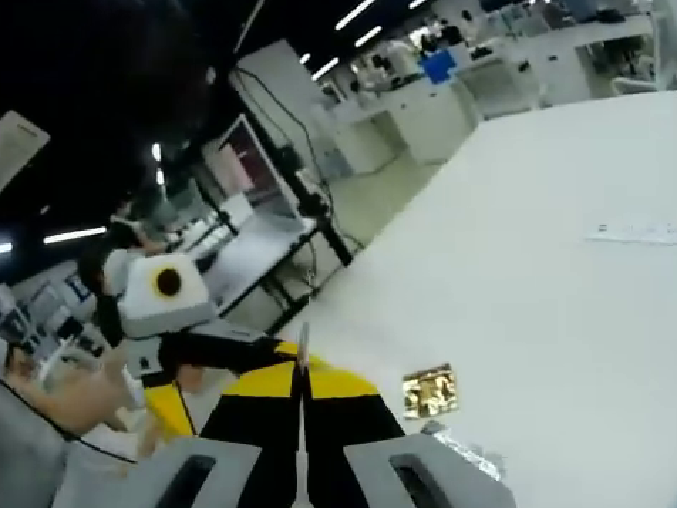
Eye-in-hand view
The surface at (262,386) is at a depth of 0.09 m.
The depth of the surface at (462,120) is 2.13 m.
The surface at (470,59) and the surface at (262,386) are 1.95 m apart.
Measured from the camera, the closer of the surface at (266,63) and the surface at (342,295) is the surface at (342,295).
The surface at (488,23) lies at roughly 3.03 m from the camera.
